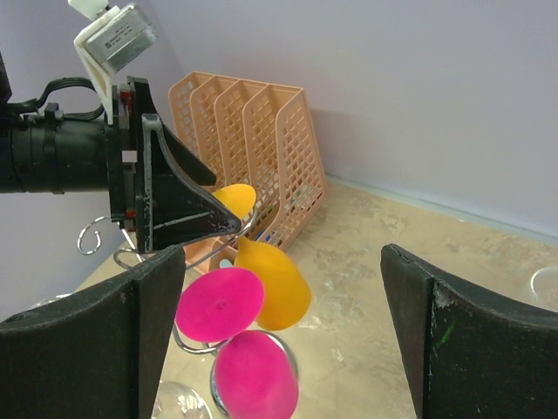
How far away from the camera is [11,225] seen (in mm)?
705

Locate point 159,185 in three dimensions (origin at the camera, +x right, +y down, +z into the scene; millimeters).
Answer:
(-89, -20, 244)

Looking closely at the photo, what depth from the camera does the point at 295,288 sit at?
1.304ft

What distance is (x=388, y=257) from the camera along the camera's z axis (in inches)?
5.53

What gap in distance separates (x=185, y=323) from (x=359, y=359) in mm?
370

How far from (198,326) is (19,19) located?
0.705 metres

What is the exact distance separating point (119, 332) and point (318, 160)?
2.137 ft

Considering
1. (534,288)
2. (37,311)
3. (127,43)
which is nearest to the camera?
(37,311)

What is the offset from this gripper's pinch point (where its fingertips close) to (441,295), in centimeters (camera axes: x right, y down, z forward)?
(4.4, 0.6, -5.7)

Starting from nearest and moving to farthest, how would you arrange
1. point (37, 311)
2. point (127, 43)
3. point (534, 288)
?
point (37, 311) → point (127, 43) → point (534, 288)

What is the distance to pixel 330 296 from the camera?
0.631 metres

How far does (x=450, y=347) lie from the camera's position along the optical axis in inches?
3.46

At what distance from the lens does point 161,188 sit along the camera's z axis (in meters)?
0.246

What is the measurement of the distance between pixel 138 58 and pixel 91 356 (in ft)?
2.915

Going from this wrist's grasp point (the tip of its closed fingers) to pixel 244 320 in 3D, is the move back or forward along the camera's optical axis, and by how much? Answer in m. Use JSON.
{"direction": "forward", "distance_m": 0.114}

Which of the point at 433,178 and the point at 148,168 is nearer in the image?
the point at 148,168

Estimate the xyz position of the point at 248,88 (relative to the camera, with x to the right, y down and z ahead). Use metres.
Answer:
(-0.073, -0.254, 0.691)

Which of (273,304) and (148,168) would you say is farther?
(273,304)

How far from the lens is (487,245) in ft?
2.021

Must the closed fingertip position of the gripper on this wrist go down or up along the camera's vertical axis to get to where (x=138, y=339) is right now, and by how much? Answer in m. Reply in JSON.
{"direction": "down", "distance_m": 0.022}

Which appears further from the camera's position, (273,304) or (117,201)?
(273,304)

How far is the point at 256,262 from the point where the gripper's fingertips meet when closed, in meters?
0.230

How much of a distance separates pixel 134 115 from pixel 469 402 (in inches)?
10.95

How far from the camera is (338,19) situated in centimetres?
56.1

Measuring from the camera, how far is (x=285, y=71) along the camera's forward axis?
710 millimetres

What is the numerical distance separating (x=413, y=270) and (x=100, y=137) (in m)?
0.232

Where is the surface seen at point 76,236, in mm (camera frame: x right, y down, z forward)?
(-501, 55, 814)
